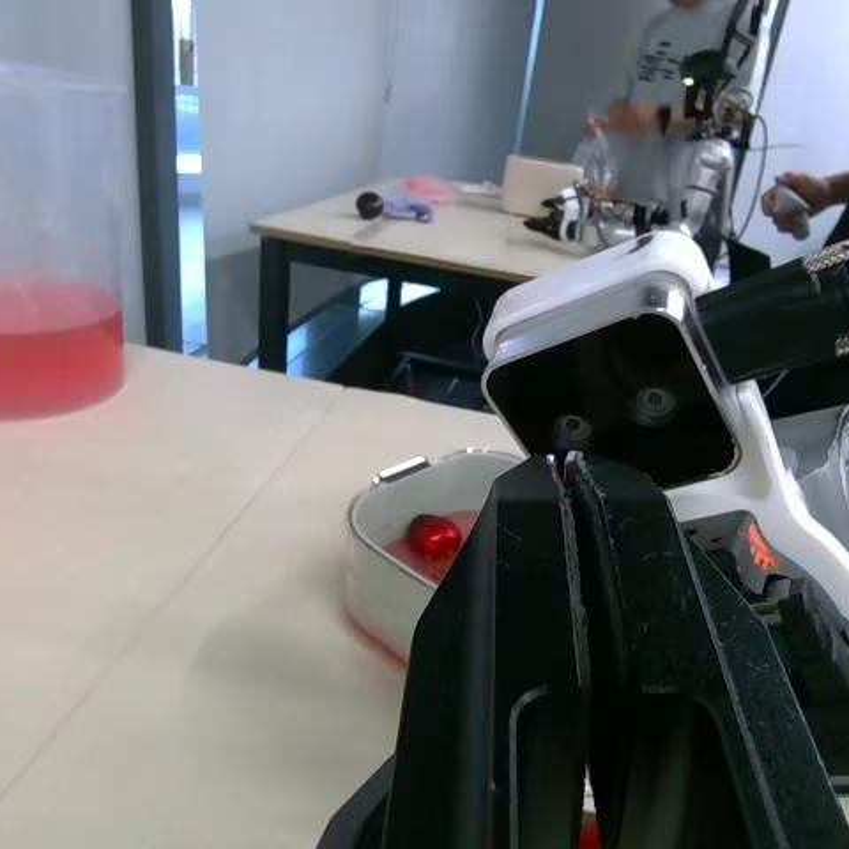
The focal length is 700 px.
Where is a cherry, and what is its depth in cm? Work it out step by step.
Pixel: (434, 538)
Edge pixels: (435, 515), (435, 559)
Apparent span = 559 - 515 = 44 px
Real span ≈ 2.7 cm
Depth = focal length · real span / apparent span = 700 · 2.7 / 44 = 43.0 cm
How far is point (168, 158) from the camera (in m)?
1.130
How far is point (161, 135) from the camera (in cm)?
105.7
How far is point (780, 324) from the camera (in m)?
0.123
